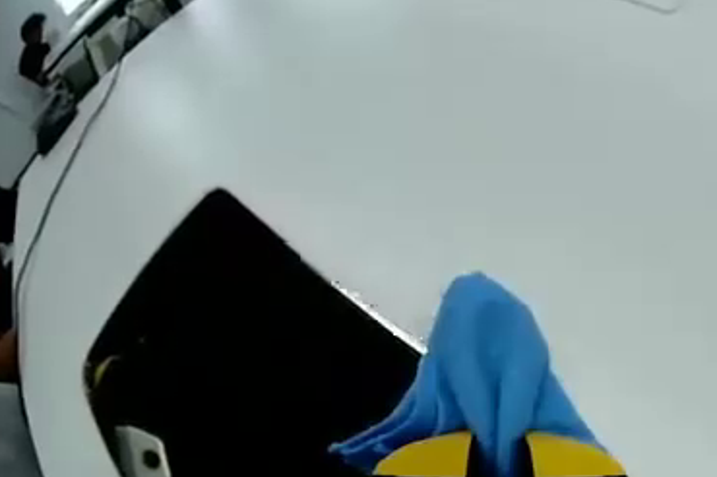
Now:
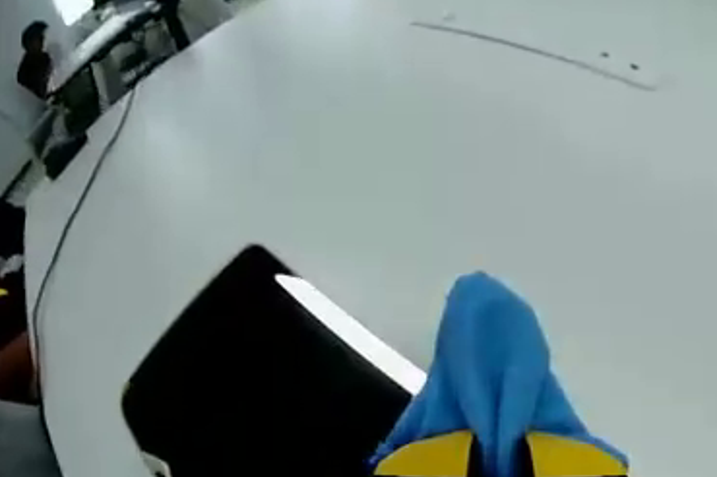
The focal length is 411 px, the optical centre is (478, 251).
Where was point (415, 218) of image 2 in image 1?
[408, 142]
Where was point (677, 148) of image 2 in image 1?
[706, 68]
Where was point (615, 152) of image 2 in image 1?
[637, 69]
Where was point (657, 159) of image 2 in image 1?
[686, 78]
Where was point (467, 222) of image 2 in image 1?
[469, 143]
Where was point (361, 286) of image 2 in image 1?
[344, 220]
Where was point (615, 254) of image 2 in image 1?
[645, 176]
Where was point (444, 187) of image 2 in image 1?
[442, 108]
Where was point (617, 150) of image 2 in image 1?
[639, 67]
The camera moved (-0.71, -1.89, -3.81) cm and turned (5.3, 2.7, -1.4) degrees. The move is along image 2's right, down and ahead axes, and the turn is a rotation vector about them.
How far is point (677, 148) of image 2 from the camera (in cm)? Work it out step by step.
In image 1: (706, 68)
Lens distortion: too large to triangulate
Estimated depth ≈ 27.9 cm
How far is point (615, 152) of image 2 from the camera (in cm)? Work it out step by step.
In image 1: (637, 69)
Lens distortion: too large to triangulate
Estimated depth ≈ 27.8 cm
